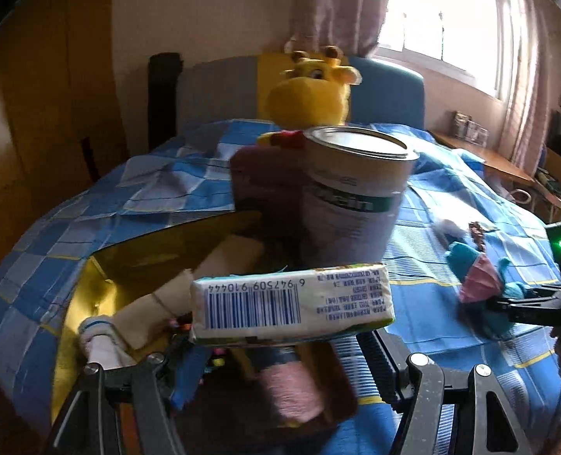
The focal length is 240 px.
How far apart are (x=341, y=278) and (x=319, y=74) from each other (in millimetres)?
304

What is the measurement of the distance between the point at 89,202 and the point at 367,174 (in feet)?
2.349

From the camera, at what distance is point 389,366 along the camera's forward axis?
65mm

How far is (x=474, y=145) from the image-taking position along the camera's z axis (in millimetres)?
1022

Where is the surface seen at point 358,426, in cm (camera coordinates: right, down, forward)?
(6.6, 16.6, 14.1)

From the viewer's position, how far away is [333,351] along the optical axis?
15.8 centimetres

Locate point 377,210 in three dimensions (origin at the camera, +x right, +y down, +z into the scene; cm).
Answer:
(9.7, -1.8, 22.5)

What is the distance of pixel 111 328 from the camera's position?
0.192m

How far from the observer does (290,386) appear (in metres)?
0.148

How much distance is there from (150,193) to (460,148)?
4.218ft

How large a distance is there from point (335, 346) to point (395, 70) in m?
1.107

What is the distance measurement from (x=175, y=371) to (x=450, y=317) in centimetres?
30.4

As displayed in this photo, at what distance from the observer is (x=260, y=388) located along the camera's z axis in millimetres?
152

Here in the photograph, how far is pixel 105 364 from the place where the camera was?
14.4 centimetres

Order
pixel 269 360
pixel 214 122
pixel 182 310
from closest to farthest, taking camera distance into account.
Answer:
pixel 269 360, pixel 182 310, pixel 214 122

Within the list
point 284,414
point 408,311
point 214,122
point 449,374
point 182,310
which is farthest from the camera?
point 214,122

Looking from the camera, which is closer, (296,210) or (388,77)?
(296,210)

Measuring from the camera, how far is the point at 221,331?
0.070m

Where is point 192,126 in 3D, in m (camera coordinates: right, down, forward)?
(-0.377, -0.443, 0.918)

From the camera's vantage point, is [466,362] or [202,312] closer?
[202,312]

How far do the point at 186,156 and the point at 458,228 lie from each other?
2.307 feet

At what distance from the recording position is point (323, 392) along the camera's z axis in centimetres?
14.8

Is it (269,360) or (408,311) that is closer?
(269,360)
